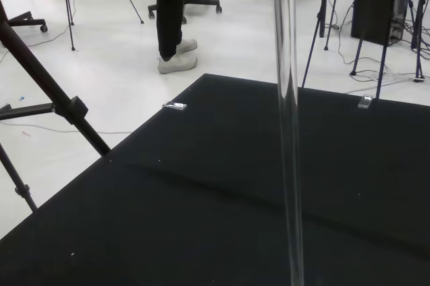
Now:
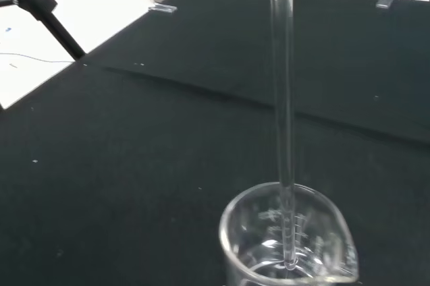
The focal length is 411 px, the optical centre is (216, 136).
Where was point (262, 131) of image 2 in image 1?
[264, 226]
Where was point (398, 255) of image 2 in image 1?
out of view
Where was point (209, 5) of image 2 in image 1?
[215, 103]
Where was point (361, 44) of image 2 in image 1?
[345, 143]
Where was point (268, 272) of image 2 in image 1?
out of view
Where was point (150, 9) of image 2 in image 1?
[163, 106]
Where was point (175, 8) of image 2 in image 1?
[186, 106]
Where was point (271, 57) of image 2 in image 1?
[269, 155]
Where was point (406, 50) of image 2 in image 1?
[384, 150]
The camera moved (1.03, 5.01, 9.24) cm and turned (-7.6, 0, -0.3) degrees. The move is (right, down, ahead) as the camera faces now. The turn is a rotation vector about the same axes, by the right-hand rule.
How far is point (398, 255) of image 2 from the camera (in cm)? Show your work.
In image 1: out of view, so can't triangulate
Estimated depth ≈ 31.7 cm
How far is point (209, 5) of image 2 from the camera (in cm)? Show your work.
In image 1: (215, 103)
Lens distortion: small
With the camera's turn undone = (215, 103) rotated by (7.6, 0, 0.3) degrees = (215, 47)
Shift in y = 47 − 5 = 42 px
Pixels from centre = 47 − 136 = -89 px
Depth = (focal length × move down − pixels from centre × move ahead) / shift = (411 × 5.01 − (-89) × 9.24) / 42 = (2059.11 − (-822.36)) / 42 = 2881.47 / 42 = 68.6 cm
